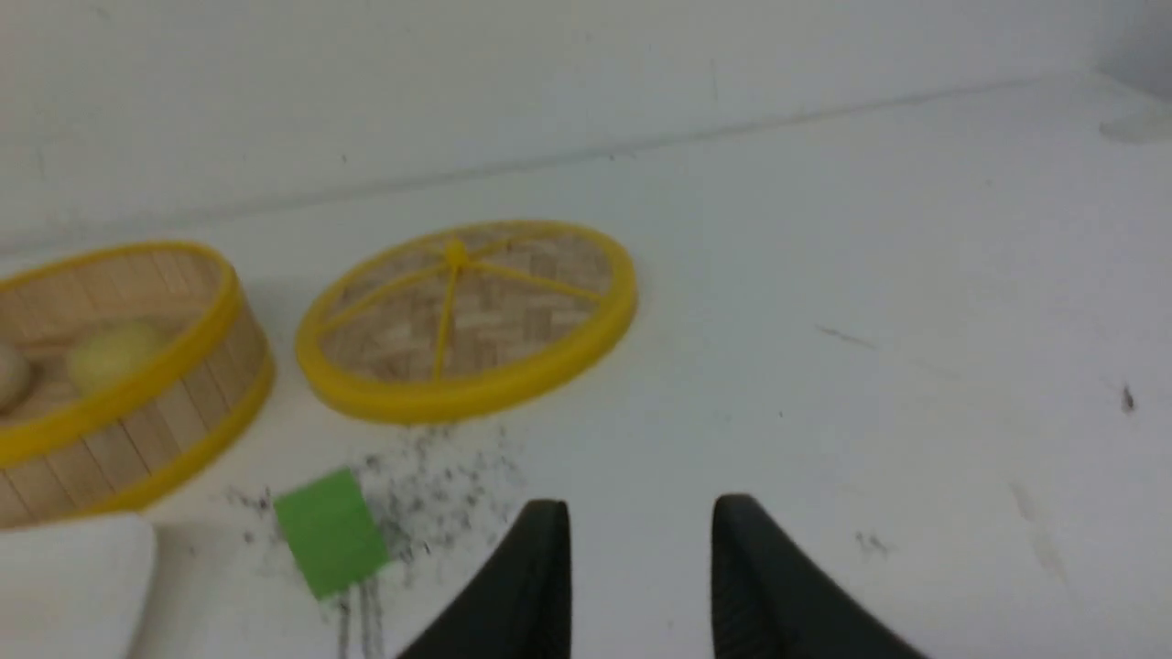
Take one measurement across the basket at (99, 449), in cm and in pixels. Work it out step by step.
Real size ≈ 14.4 cm
Edge pixels: (31, 391), (270, 355)
Size in pixels = √((270 − 31)² + (391 − 355)²) = 242 px
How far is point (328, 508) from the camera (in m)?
0.363
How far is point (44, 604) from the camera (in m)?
0.383
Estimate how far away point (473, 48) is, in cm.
71.7
